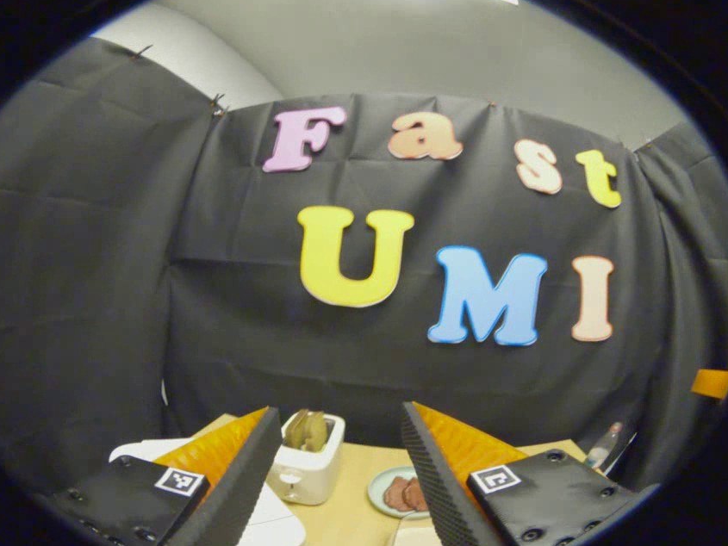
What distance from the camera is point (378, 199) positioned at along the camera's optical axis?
25.38 inches

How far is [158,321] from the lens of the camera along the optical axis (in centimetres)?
61.7

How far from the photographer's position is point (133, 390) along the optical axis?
48.9 centimetres

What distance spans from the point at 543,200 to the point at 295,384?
82.6cm

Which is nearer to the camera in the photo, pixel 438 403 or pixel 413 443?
pixel 413 443

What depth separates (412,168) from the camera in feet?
2.08

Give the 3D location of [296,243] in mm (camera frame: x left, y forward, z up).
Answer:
(164, 658, 84)

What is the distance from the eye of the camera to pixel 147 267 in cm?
58.7

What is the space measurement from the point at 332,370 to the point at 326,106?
0.83 m

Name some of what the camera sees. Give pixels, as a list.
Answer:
- white rice cooker [263,536]

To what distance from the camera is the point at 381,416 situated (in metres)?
0.60

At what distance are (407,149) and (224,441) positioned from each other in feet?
2.40

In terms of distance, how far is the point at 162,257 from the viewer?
25.12 inches

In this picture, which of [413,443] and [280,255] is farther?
[280,255]

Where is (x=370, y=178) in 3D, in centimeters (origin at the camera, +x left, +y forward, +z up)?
(-1.9, 64.8, 26.6)

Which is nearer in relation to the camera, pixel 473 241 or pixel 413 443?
pixel 413 443

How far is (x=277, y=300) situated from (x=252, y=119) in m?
0.66

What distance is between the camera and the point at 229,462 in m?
0.07
